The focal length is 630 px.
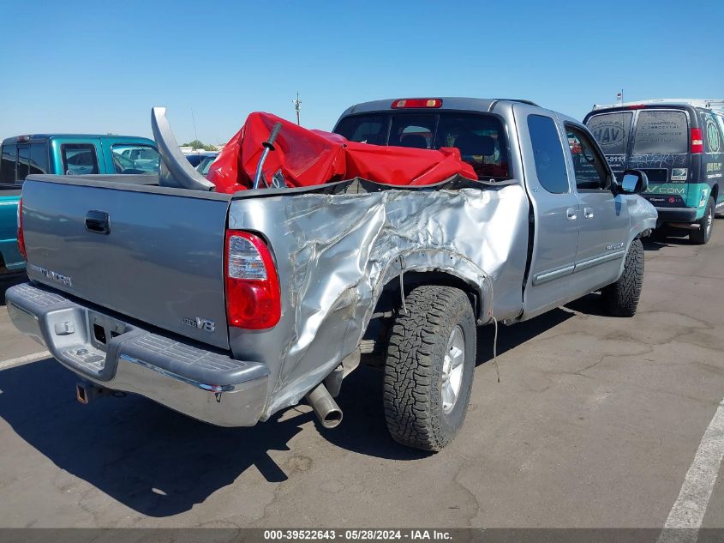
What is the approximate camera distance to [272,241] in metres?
2.51

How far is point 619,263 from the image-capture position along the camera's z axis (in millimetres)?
5785

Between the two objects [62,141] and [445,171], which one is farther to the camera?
[62,141]

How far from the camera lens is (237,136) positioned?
3.54 meters

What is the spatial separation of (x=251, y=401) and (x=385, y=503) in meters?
1.01

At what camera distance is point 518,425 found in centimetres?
388

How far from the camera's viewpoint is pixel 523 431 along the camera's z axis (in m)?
3.82

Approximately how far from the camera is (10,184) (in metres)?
7.55

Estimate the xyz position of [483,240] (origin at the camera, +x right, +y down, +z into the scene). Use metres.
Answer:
(0.73, -0.18, 3.76)

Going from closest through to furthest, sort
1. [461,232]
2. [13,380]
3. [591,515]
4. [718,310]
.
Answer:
[591,515] → [461,232] → [13,380] → [718,310]

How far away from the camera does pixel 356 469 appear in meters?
3.38

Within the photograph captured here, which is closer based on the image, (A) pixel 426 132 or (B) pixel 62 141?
(A) pixel 426 132

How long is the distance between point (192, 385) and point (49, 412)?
218 cm

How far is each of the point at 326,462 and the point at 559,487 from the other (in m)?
1.23

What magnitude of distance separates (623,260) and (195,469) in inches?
169

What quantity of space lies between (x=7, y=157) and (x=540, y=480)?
773 cm

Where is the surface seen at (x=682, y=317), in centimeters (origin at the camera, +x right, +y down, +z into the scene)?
(324, 47, 633)

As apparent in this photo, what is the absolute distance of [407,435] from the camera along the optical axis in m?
3.35

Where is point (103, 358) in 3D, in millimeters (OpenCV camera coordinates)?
(-1260, 421, 3051)

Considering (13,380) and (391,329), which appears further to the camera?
(13,380)

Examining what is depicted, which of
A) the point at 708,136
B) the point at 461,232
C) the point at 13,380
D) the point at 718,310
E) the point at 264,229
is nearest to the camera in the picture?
the point at 264,229

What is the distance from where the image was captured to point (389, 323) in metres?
3.51

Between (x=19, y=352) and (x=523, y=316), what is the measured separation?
4.17 metres
